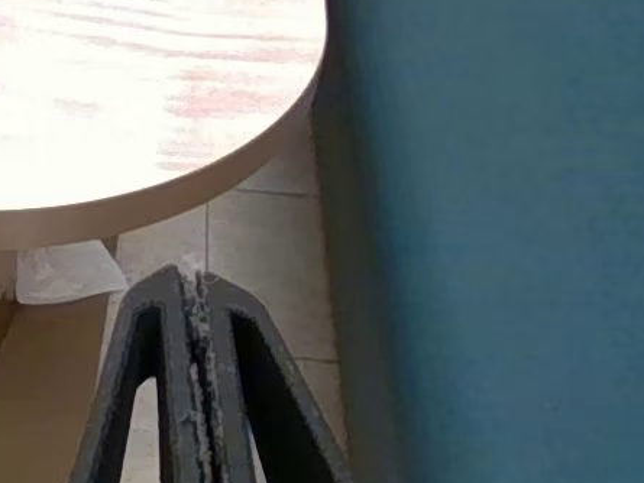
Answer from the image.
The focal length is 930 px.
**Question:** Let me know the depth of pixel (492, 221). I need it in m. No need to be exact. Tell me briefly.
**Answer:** About 0.83 meters from the camera.

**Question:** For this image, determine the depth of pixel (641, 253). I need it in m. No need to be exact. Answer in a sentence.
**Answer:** Its depth is about 0.82 meters.

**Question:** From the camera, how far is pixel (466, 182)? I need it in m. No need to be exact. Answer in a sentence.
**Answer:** That's 0.86 meters.

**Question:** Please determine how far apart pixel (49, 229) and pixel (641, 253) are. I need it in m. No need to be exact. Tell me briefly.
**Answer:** Close to 0.60 meters.

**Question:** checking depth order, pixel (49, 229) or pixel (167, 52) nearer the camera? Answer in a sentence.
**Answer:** It's pixel (49, 229).

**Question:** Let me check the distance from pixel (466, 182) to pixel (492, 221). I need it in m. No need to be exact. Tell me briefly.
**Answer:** Just about 0.05 meters.

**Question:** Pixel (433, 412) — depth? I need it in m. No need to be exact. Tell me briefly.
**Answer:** Estimated at 0.69 meters.

